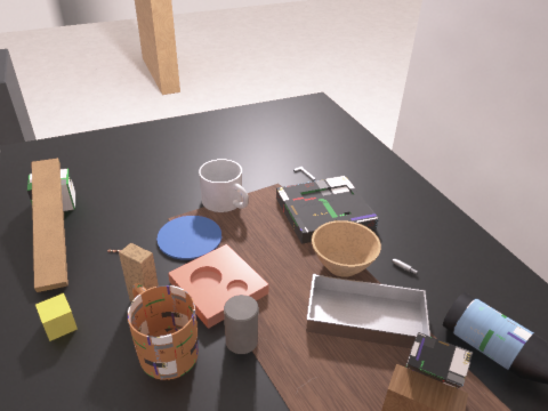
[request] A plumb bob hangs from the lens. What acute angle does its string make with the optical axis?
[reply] 52 degrees.
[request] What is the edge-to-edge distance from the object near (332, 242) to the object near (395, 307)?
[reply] 1 cm.
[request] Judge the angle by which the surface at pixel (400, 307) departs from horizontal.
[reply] 0 degrees.
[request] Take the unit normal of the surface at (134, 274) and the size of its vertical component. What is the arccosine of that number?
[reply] 90 degrees.
